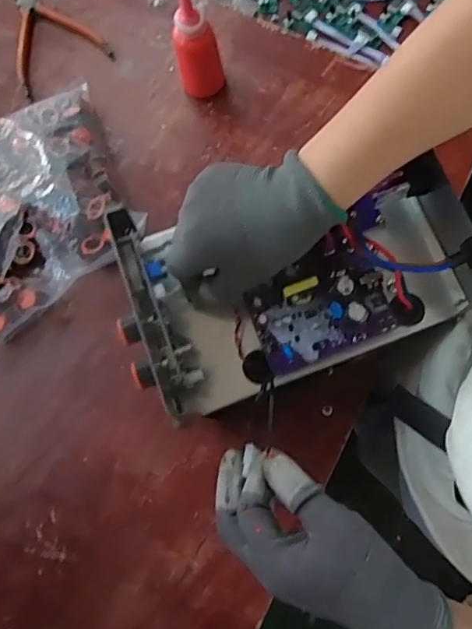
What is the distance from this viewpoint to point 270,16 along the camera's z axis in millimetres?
721

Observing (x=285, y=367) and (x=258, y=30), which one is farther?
(x=258, y=30)

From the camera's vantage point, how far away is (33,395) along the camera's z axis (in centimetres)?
54.3

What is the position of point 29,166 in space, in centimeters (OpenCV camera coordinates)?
(-20.3, -14.8, 54.2)

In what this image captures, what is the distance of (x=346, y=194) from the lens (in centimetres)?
32.5

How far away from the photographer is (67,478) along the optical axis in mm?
527

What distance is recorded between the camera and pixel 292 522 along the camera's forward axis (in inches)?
12.44

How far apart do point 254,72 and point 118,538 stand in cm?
50.5

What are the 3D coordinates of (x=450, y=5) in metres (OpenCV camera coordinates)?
(0.115, -0.165, 0.273)

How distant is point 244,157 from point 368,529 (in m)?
0.41

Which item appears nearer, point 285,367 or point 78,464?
point 285,367

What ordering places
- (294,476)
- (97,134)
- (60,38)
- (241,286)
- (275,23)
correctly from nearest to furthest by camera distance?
1. (294,476)
2. (241,286)
3. (97,134)
4. (60,38)
5. (275,23)

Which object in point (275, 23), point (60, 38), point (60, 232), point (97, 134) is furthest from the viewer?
point (275, 23)

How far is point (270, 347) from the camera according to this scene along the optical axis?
385mm

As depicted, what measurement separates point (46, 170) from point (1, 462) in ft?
0.93

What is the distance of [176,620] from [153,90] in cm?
54.5

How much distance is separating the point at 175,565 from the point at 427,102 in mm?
437

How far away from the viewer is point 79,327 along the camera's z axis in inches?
22.09

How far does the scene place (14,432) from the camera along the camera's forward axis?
0.54 m

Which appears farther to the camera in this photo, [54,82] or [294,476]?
[54,82]

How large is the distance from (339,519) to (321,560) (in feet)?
0.08

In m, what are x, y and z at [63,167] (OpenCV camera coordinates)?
(-0.167, -0.144, 0.530)

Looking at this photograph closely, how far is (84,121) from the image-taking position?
1.874 feet
